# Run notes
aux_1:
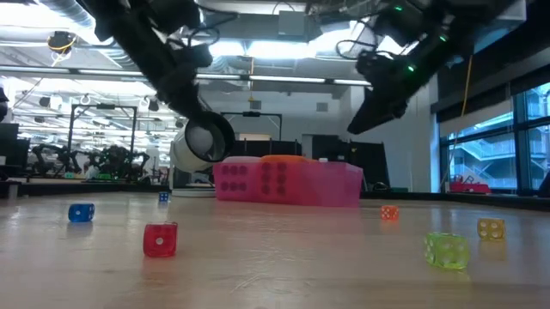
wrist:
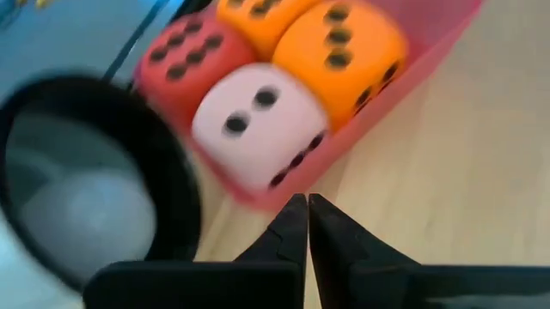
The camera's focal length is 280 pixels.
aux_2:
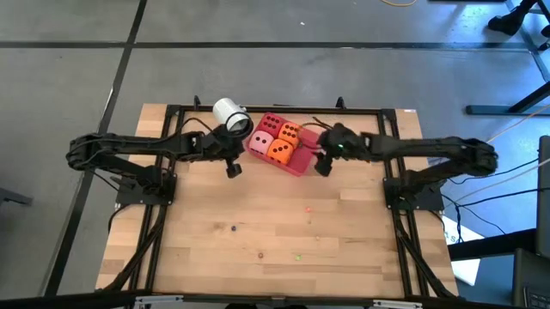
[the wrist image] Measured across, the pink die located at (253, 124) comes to 3.1 inches.
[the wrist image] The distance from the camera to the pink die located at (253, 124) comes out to 7.3 inches.
